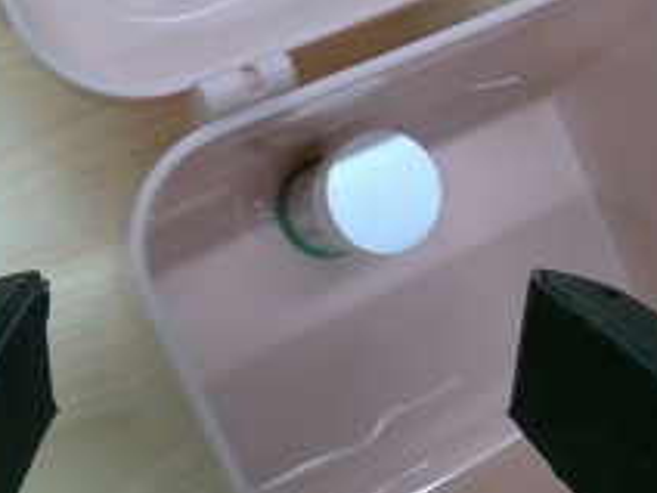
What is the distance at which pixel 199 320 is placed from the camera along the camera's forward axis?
0.250m

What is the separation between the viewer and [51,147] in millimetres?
238

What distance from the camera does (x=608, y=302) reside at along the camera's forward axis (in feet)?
0.308

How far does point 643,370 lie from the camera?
8.0cm

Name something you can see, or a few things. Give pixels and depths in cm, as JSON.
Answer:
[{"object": "box wall", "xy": [181, 302], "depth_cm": 24.8}, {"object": "bottle", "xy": [367, 190], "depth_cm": 21.9}]

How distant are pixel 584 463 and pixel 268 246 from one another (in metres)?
0.183

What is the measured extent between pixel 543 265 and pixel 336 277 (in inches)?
3.80

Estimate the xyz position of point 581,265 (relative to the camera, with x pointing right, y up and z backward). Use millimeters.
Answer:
(109, -9, -316)

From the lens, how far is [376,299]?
27.8 cm

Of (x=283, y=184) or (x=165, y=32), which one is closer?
(x=165, y=32)

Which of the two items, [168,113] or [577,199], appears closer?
[168,113]

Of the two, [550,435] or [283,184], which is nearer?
[550,435]

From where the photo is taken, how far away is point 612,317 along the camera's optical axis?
3.50 inches

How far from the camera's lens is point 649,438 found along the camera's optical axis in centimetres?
7.9

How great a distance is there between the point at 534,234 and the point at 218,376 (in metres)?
0.151

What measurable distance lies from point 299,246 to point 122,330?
2.95 inches

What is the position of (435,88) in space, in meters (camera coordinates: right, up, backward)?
(0.043, 0.066, -0.293)

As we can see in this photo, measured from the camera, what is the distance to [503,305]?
30.0 centimetres
